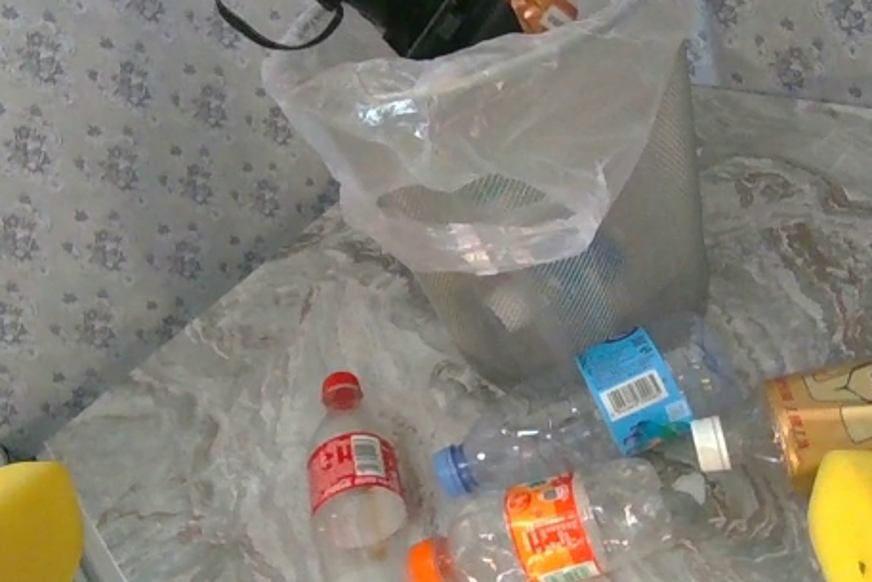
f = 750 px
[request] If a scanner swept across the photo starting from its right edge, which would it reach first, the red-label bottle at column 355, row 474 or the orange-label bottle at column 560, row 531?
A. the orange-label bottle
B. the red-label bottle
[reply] A. the orange-label bottle
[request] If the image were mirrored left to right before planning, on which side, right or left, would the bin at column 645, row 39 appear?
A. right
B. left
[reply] B. left
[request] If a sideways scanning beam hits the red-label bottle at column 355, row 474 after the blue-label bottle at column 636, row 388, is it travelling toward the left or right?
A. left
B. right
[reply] A. left
